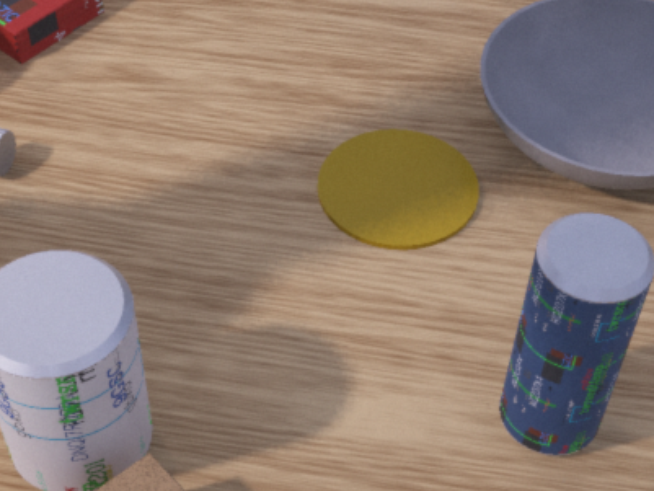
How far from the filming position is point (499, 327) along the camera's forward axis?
69.6cm

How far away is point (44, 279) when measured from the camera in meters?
0.568

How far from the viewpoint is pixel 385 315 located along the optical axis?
69.9cm

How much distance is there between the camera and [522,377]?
0.607 m

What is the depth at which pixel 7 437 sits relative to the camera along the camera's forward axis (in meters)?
0.597

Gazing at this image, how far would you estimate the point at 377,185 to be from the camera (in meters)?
0.761

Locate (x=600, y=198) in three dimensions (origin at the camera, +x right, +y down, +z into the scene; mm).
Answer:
(167, -29, 764)

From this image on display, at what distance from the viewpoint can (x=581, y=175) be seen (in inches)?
28.56

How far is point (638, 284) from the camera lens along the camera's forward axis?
0.546 metres

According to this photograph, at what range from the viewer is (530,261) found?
728 millimetres
